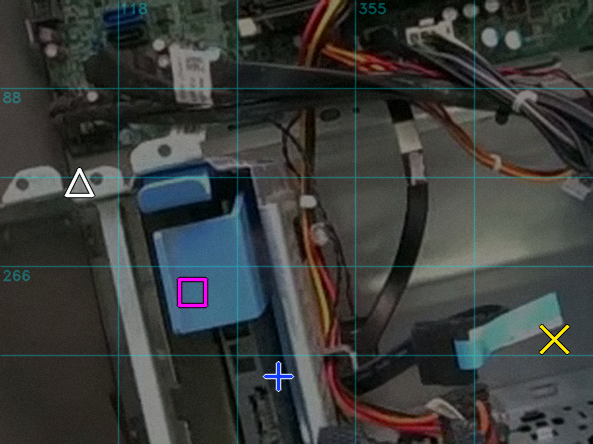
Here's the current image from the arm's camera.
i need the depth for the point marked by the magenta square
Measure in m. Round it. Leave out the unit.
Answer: 0.19
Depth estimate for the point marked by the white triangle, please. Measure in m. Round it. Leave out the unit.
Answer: 0.19
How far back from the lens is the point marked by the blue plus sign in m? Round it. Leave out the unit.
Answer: 0.21
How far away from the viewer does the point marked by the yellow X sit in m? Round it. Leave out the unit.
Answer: 0.34
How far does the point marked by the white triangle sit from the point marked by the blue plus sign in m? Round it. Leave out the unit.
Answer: 0.07
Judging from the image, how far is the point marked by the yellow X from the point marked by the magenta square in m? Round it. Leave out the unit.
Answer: 0.21
